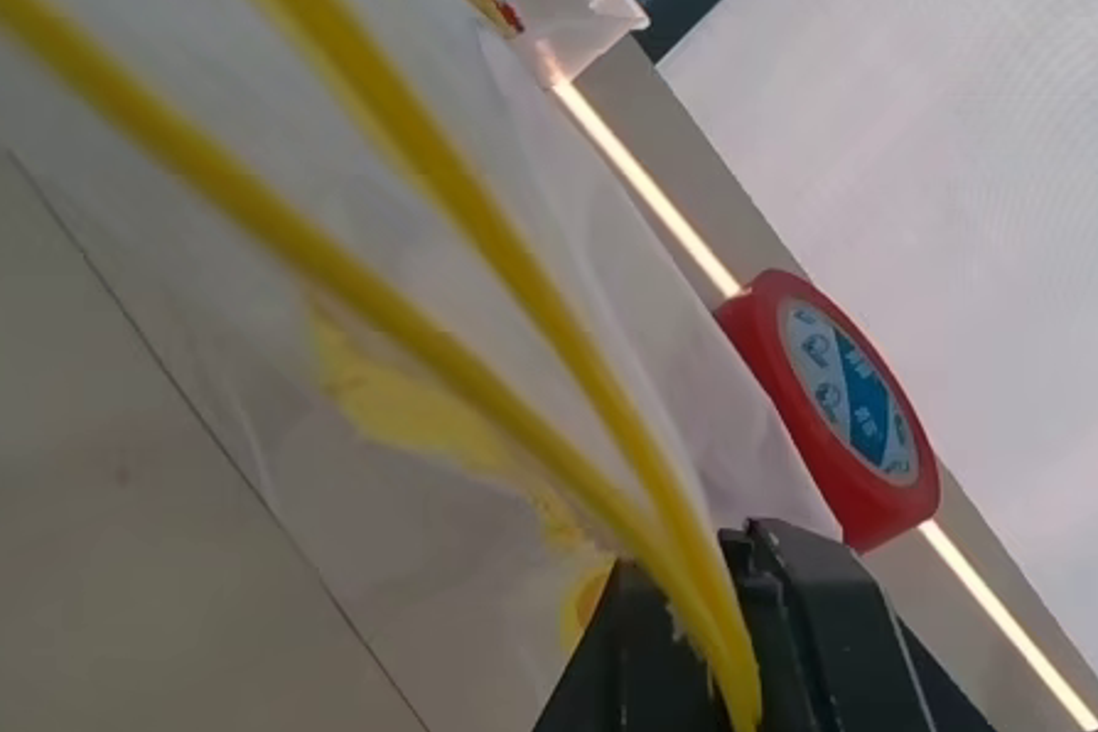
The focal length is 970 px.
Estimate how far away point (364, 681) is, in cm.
18.9
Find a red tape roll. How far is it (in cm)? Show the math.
Position in the image: (829, 413)
Edges: (761, 272), (910, 530)
Size in pixels = √((910 - 761)² + (530 - 272)²) = 298 px
True size ≈ 10.9 cm
Distance = focal length · true size / size in pixels = 970 · 10.9 / 298 = 35.5 cm
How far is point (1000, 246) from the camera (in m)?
0.69
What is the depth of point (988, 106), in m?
0.67
